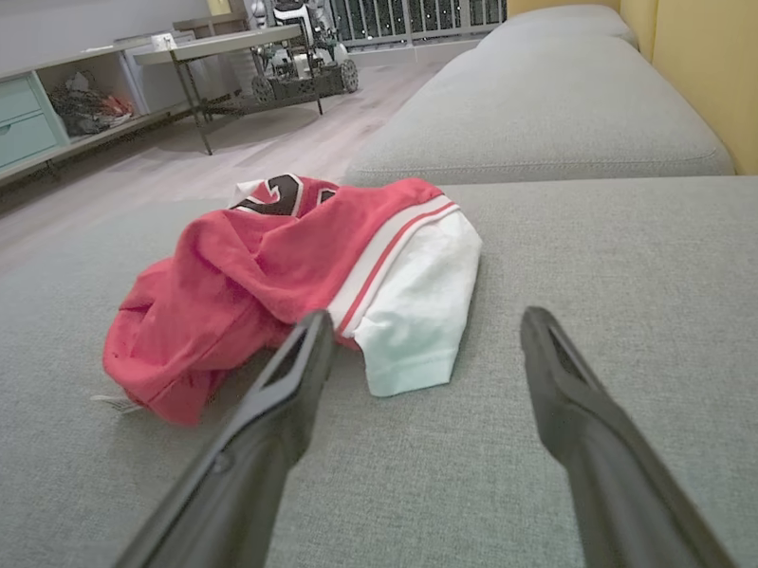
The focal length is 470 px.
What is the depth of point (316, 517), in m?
0.205
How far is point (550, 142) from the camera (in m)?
0.657
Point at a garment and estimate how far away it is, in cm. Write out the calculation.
Position in the image: (361, 252)
Edge pixels: (116, 317), (476, 265)
Apparent size = sqrt((476 - 116)^2 + (317 - 265)^2) = 364 px
Physical size ≈ 22.2 cm
Depth = focal length * physical size / apparent size = 470 * 22.2 / 364 = 28.7 cm
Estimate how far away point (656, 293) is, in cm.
28.5
